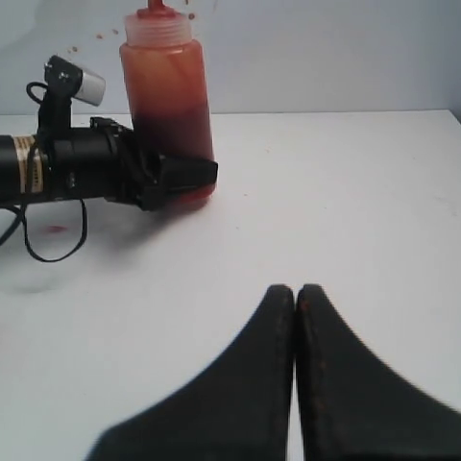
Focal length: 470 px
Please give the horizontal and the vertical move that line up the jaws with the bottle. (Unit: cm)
Left 10.6 cm; up 5.6 cm.
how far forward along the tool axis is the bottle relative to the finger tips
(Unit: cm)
32.6 cm.
